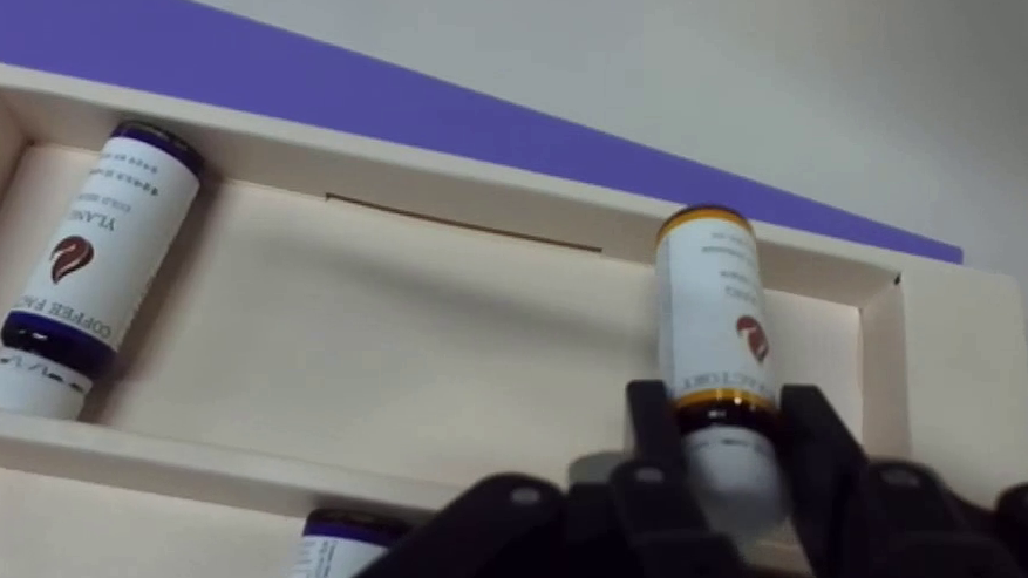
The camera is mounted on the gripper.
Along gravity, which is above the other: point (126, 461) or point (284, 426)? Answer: point (126, 461)
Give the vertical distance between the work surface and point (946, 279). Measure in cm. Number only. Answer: 2.8
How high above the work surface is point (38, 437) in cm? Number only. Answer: 2.6
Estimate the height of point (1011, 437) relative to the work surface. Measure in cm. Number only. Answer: 2.9
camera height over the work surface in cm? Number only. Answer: 22.4
